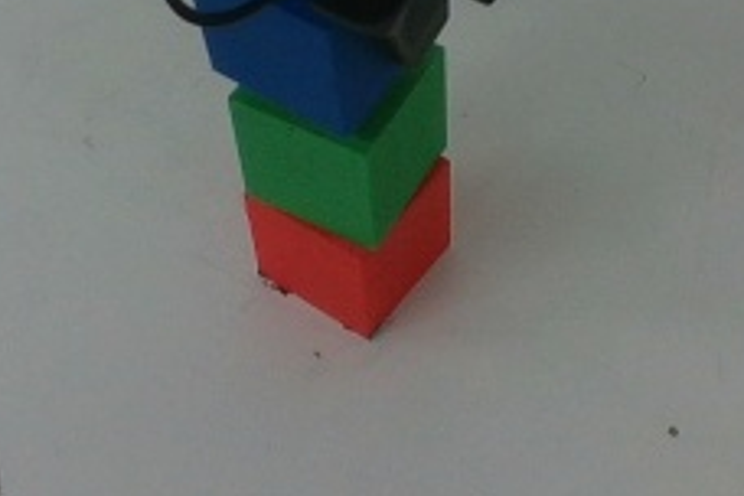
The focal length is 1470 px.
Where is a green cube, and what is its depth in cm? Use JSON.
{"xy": [324, 177], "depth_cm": 46.1}
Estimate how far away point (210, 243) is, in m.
0.542
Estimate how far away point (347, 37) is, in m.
0.399
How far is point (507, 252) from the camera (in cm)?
53.4
